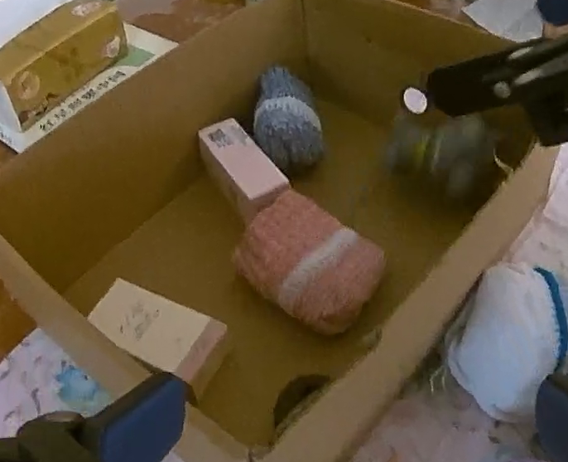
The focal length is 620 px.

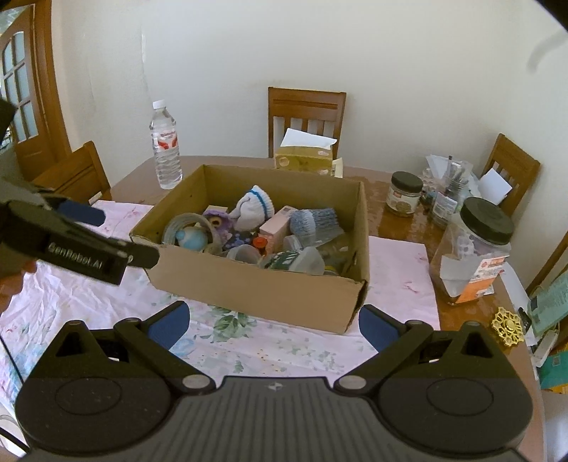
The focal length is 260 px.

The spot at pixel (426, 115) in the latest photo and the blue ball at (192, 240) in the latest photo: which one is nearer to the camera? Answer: The blue ball at (192, 240) in the latest photo, I think.
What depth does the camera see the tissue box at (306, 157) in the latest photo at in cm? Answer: It's about 57.1 cm away.
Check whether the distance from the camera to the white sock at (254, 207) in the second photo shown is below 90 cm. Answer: yes
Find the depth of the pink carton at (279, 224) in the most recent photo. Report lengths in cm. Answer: I'd estimate 43.1 cm.
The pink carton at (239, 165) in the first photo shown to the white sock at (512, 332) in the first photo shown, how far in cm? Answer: The distance is about 19.9 cm.
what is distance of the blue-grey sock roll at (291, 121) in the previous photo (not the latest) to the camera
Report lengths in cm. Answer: Looks like 39.9 cm.
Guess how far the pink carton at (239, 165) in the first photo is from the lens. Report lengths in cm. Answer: The depth is 39.4 cm.
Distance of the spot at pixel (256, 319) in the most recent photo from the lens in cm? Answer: I'd say 33.7 cm.
